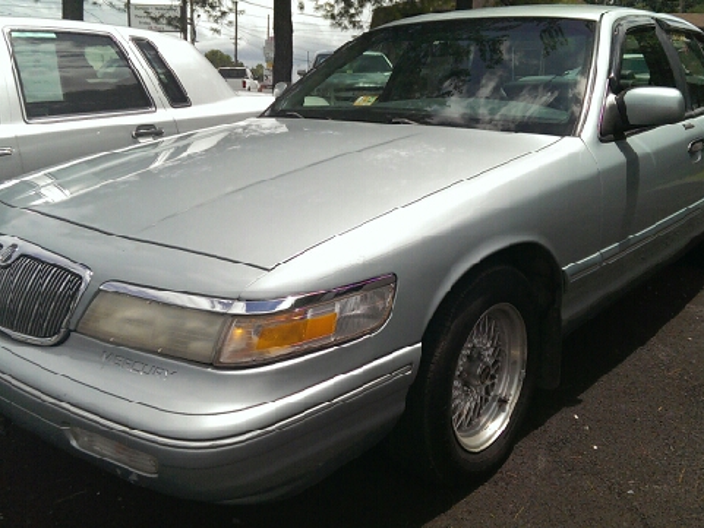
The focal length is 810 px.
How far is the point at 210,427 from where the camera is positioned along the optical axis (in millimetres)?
1922

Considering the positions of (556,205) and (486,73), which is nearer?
(556,205)

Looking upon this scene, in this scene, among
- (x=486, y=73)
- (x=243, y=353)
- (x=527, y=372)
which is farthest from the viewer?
(x=486, y=73)

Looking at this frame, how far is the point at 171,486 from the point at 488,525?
3.56 ft

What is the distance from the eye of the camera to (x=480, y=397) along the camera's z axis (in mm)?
2838

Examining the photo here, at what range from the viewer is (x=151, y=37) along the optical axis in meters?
5.29

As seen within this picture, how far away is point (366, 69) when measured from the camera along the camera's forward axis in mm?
4036

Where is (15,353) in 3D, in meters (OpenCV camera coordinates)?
(-0.95, 0.25, 2.27)

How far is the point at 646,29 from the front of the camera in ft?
13.3

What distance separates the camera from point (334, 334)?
2.12 metres

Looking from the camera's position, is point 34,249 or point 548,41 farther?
point 548,41

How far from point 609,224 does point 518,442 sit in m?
0.94

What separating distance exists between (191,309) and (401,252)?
61 cm

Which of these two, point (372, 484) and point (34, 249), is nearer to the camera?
point (34, 249)

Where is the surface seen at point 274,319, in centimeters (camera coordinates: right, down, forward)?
(-20, 14, 203)

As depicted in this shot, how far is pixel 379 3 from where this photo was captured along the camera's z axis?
17.3 metres

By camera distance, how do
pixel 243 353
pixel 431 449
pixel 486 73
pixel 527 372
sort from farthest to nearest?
1. pixel 486 73
2. pixel 527 372
3. pixel 431 449
4. pixel 243 353

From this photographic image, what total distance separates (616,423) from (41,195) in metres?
2.37

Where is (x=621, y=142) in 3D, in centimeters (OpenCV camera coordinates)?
(112, -50, 336)

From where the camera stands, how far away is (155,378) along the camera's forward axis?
2037 mm

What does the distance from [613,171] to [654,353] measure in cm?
124

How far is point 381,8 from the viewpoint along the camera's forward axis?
1774 centimetres

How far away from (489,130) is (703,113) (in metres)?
1.76
